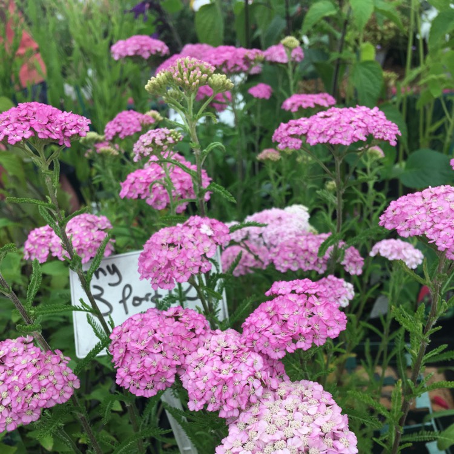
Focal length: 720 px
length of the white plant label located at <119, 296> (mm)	106
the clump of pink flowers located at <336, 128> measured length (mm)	78
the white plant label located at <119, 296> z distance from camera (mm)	499
